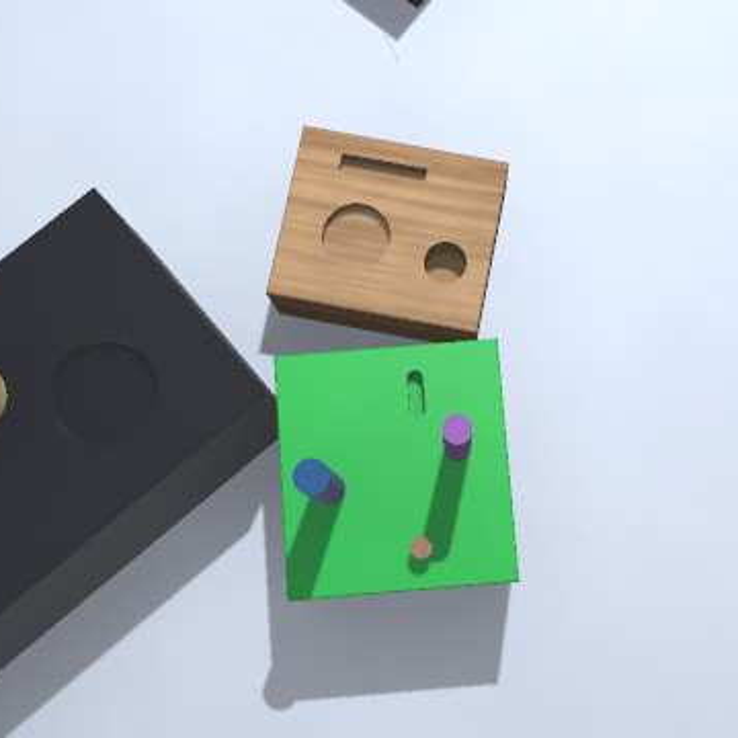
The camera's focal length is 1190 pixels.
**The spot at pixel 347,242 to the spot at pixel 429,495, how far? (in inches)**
3.4

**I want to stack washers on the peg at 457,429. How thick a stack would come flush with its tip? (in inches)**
1.7

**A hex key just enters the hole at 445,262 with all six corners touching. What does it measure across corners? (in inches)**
0.5

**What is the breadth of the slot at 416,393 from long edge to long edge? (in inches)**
0.2

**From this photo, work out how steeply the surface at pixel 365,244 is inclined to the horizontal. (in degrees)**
0

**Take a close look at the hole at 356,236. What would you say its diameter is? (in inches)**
0.8

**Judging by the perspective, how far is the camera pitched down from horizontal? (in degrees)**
79

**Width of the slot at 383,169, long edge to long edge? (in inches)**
0.2

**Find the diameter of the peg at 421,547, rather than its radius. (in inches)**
0.2

